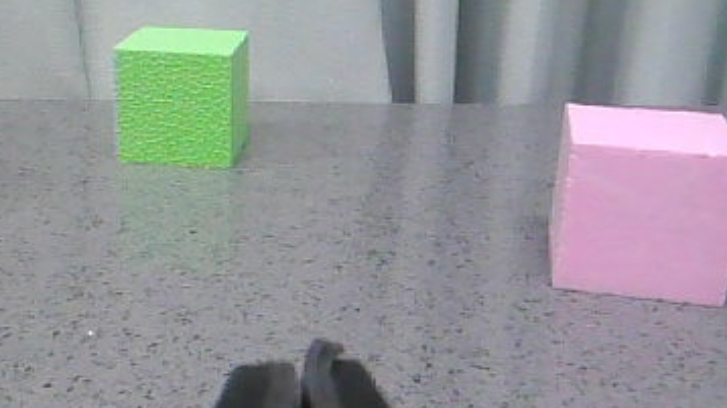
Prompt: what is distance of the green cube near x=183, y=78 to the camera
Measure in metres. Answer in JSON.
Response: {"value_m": 0.496}

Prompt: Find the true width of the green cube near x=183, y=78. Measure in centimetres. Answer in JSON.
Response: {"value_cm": 6.6}

